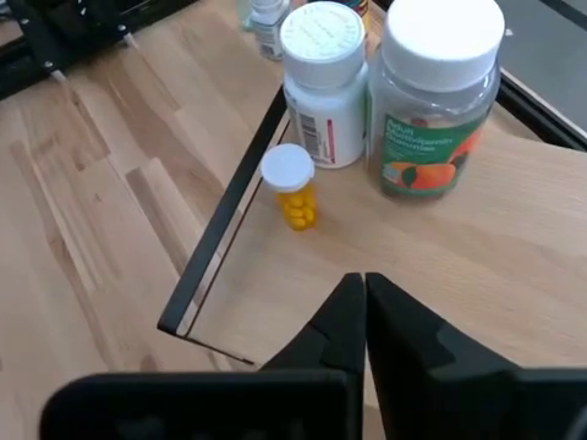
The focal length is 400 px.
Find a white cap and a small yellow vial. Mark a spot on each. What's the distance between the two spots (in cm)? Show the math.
White cap: at (443, 32), depth ≈ 16.4 cm
Small yellow vial: at (286, 164), depth ≈ 20.7 cm
Gap across the image ≈ 8.5 cm
Depth gap = 20.7 − 16.4 = 4.3 cm
Straight-line distance = √(gap across the image² + depth gap²) = √(8.5² + 4.3²) = 9.5 cm
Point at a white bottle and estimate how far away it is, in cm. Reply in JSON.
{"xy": [321, 34], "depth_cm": 19.9}
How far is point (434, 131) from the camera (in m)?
0.188
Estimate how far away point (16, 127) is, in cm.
51.6
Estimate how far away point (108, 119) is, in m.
0.509
